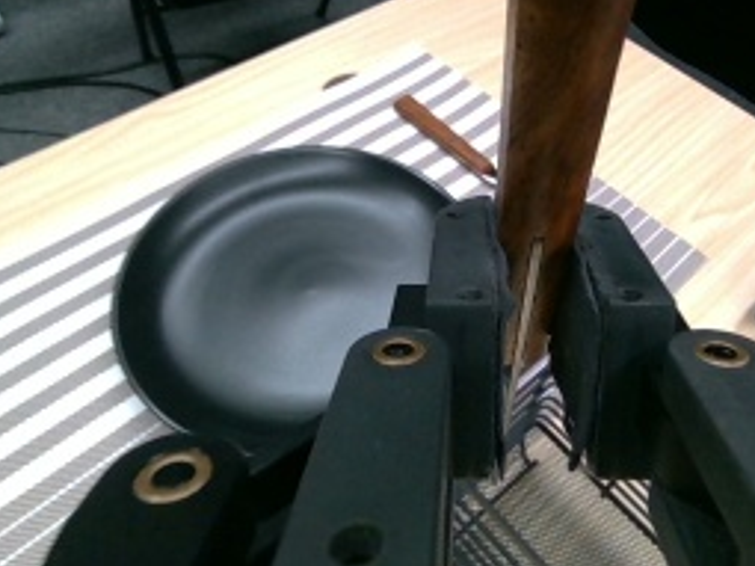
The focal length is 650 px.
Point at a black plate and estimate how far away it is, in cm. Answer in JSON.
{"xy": [273, 259], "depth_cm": 39.4}
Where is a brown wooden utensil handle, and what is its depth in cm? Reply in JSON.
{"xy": [413, 111], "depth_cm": 48.8}
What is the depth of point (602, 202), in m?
0.459
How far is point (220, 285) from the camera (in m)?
0.378
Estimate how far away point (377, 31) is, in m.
0.565
